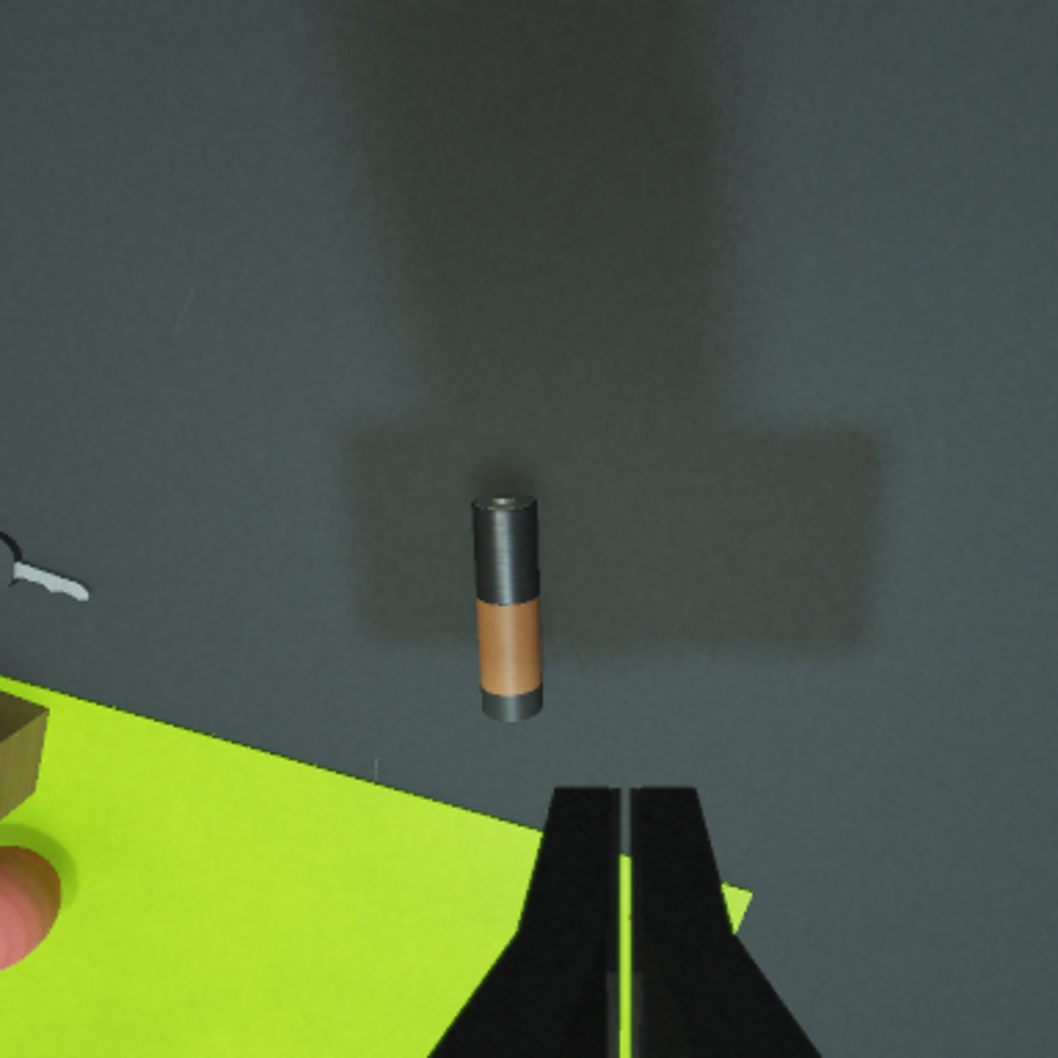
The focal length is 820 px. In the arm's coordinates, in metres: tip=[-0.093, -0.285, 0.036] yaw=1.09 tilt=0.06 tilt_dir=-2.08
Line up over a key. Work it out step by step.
Key: at (4, 563)
Spot straight below the gripper: (651, 547)
Gap right in the image ≈ -0.200 m
Gap up in the image ≈ -0.008 m
Image right, in the arm's axes = (cos(yaw), sin(yaw)) = (cos(1.09), sin(1.09)) = (0.462, 0.887)
Image up, in the arm's axes = (-sin(yaw), cos(yaw)) = (-0.887, 0.462)
Move = gap right · image right + gap up · image up = -0.200 · (0.462, 0.887) + (-0.008) · (-0.887, 0.462) = (-0.085, -0.181) m
Goal = tip + move = (-0.093, -0.285) + (-0.085, -0.181) = (-0.178, -0.466) m
Distance to move = √((-0.085)² + (-0.181)²) = 0.200 m
Lined up before moving (within 0.02 m)? 0.200 ≥ 0.02, so no
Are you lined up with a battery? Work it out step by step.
Battery: at (508, 604)
Spot straight below the gripper: (651, 547)
Gap right in the image ≈ -0.039 m
Gap up in the image ≈ -0.011 m
Image right, in the arm's axes = (cos(yaw), sin(yaw)) = (cos(1.09), sin(1.09)) = (0.462, 0.887)
Image up, in the arm's axes = (-sin(yaw), cos(yaw)) = (-0.887, 0.462)
Move = gap right · image right + gap up · image up = -0.039 · (0.462, 0.887) + (-0.011) · (-0.887, 0.462) = (-0.008, -0.040) m
Goal = tip + move = (-0.093, -0.285) + (-0.008, -0.040) = (-0.101, -0.325) m
Distance to move = √((-0.008)² + (-0.040)²) = 0.041 m
Lined up (within 0.02 m)? 0.041 ≥ 0.02, so no
